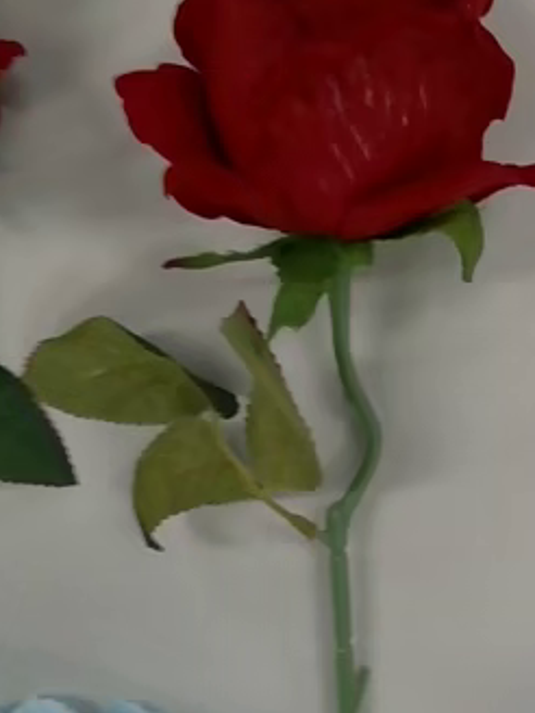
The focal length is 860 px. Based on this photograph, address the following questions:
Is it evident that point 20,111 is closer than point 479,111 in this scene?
No

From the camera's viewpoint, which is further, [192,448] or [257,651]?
[257,651]

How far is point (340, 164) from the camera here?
16.9 cm

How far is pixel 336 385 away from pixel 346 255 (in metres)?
0.05

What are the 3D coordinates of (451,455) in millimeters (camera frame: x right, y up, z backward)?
(50, -27, -233)

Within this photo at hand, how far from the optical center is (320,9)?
174 mm

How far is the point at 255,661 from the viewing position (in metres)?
0.26

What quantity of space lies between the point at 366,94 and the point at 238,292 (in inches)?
3.26

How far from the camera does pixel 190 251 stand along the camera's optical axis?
23.8 cm

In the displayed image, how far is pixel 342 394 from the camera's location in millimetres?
237

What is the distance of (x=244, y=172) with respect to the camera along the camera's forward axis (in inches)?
6.98

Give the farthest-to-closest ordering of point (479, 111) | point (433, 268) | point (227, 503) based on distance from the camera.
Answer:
point (227, 503), point (433, 268), point (479, 111)

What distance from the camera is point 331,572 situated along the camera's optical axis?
24.5cm

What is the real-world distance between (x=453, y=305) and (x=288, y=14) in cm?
8.8

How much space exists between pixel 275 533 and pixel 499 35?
0.475 feet

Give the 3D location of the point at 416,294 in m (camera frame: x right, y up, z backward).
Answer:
(0.039, 0.016, -0.227)

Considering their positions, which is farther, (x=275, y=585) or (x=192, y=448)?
(x=275, y=585)

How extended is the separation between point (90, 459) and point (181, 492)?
0.04 meters

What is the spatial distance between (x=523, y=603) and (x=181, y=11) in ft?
0.58

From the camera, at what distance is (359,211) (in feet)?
0.57

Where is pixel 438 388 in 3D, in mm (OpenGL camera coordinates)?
(46, -9, -230)

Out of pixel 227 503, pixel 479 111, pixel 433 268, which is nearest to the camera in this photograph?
pixel 479 111

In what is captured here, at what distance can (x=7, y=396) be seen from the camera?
0.26m
